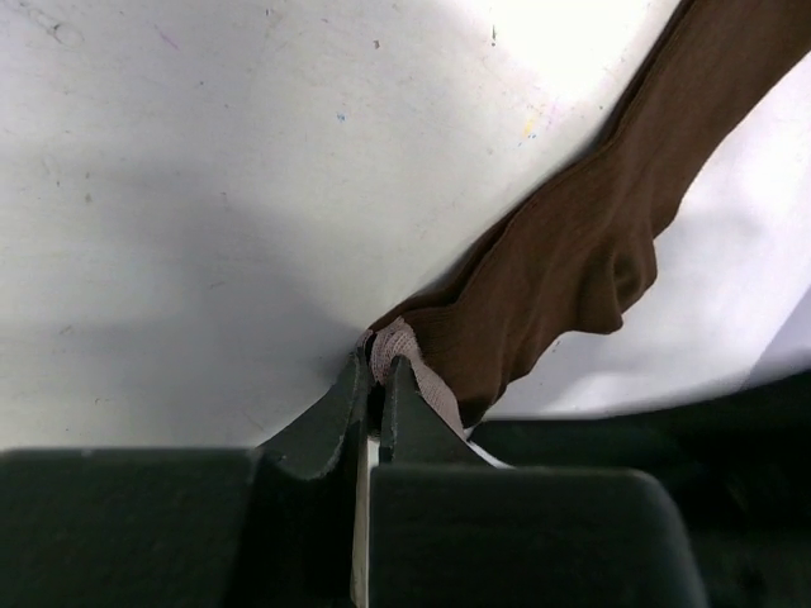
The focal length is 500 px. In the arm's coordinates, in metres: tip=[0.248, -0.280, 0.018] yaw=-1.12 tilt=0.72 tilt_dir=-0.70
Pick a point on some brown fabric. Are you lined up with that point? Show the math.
Brown fabric: pixel (561, 266)
Going straight down, the gripper lands at: (368, 352)
Gap right in the picture: about 0.080 m
Gap up in the picture: about 0.007 m
Picture right, in the arm's axes = (cos(yaw), sin(yaw)) = (cos(-1.12), sin(-1.12)) = (0.436, -0.900)
Picture up, in the arm's axes = (-sin(yaw), cos(yaw)) = (0.900, 0.436)
Move = gap right * picture right + gap up * picture up = 0.080 * (0.436, -0.900) + 0.007 * (0.900, 0.436) = (0.041, -0.069) m
New position = tip + move = (0.248, -0.280) + (0.041, -0.069) = (0.289, -0.349) m
Length of the move = sqrt(0.041^2 + (-0.069)^2) = 0.080 m
Lined up (within 0.02 m)? 0.080 >= 0.02, so no
